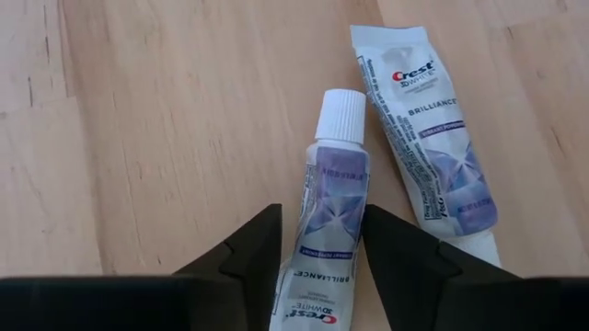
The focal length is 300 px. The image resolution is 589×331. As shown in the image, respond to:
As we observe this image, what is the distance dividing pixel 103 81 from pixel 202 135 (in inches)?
2.07

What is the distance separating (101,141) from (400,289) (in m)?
0.13

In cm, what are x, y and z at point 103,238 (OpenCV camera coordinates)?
(-7.9, 2.9, 12.1)

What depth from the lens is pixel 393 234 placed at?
0.08 meters

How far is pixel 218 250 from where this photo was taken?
7.1 cm

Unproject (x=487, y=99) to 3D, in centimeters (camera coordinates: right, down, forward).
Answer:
(7.8, -2.8, 12.0)

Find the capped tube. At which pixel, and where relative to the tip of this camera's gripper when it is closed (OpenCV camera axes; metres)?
(337, 203), offset (0.003, -0.007, -0.011)

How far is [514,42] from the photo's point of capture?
0.403ft

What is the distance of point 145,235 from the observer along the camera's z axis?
12.0cm

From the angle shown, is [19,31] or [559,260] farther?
[19,31]

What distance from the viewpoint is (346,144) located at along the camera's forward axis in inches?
3.95

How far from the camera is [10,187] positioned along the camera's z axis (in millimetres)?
126

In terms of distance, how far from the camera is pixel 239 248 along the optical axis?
72 mm

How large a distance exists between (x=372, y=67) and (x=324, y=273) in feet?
0.24

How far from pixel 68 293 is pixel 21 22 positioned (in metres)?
0.16

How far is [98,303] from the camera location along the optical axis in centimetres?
3.5
